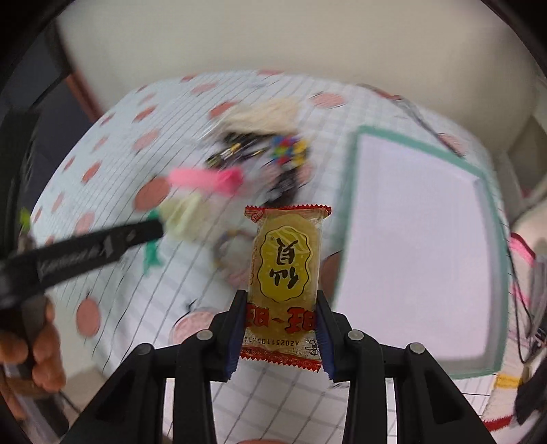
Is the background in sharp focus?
No, the background is blurry, while the packet in the gripper is much sharper.
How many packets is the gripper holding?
The gripper is holding one packet.
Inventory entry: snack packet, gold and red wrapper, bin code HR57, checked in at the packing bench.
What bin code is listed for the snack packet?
HR57
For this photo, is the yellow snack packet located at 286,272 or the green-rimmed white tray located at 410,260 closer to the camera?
The yellow snack packet
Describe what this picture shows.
A black two-fingered gripper holds a shiny gold and red packet above a table with a patterned white cloth, a white tray with a green rim and a cluster of small, blurry objects.
